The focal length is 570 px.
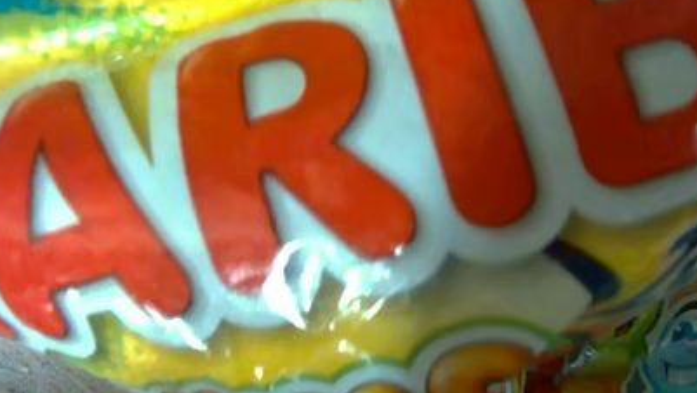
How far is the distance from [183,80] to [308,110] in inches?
0.50

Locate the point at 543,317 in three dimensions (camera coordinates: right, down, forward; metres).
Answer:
(0.019, 0.012, 0.054)

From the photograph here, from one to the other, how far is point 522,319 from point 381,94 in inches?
1.01

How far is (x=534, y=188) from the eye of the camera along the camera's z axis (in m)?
0.049

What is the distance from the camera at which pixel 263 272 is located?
2.18 inches

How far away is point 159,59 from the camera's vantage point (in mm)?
58

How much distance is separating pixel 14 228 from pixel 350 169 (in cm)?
3.4

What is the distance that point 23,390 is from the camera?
0.113 metres

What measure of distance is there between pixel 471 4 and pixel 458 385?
0.037 metres

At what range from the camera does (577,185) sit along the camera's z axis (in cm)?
4.9

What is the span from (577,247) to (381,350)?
21mm

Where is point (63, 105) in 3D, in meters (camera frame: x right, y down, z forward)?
(-0.027, -0.009, 0.059)

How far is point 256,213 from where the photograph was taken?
2.14 inches

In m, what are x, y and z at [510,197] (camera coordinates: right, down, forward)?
(0.015, 0.000, 0.049)

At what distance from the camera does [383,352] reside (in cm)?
5.5

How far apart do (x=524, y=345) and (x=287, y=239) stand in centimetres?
2.6

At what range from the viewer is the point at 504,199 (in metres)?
0.049

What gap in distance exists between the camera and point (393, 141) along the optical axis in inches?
1.98
